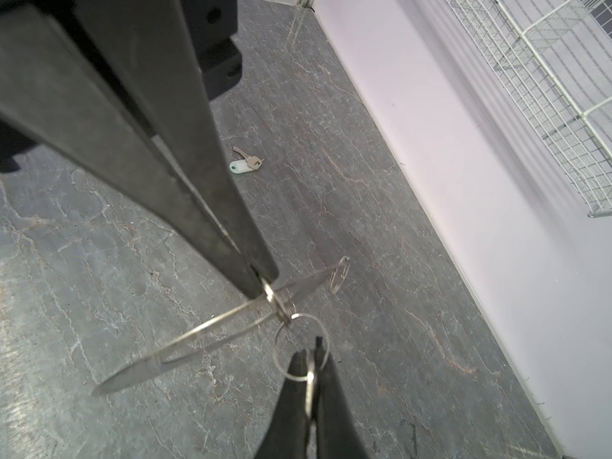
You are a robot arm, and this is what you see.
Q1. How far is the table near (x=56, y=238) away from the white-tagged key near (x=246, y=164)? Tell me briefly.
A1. From the table near (x=56, y=238) to the white-tagged key near (x=246, y=164) it is 25.2cm.

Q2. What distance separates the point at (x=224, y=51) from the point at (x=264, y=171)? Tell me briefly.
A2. As the crow flies, the point at (x=224, y=51) to the point at (x=264, y=171) is 33.8cm.

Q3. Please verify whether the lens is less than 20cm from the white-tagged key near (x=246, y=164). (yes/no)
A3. no

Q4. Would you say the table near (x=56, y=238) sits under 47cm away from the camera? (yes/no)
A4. yes

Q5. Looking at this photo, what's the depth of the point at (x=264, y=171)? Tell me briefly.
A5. The distance from the camera to the point at (x=264, y=171) is 44.0cm.

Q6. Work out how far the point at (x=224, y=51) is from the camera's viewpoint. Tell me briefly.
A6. The point at (x=224, y=51) is at a depth of 10.5cm.

